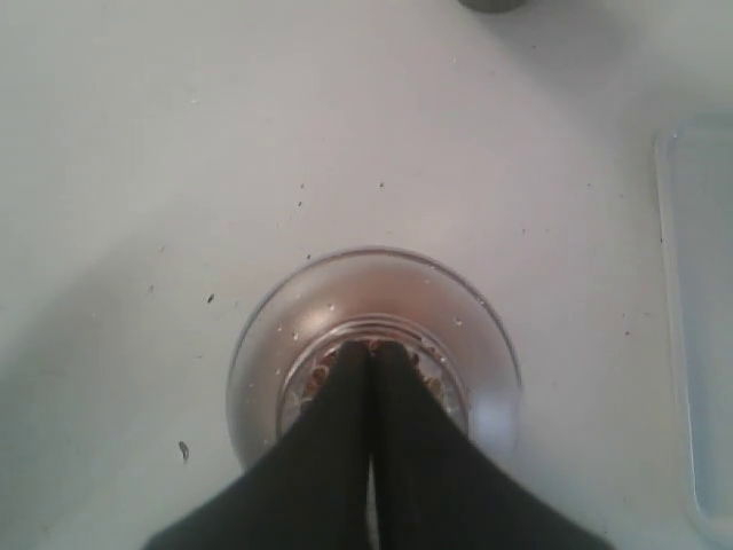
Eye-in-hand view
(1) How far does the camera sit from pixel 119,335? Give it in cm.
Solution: 30.6 cm
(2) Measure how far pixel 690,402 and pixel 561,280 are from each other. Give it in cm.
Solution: 8.9 cm
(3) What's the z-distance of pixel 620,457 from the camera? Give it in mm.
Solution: 294 mm
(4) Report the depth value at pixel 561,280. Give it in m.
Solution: 0.306 m
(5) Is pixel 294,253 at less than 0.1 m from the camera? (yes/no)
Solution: No
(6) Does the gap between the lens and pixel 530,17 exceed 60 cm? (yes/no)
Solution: No
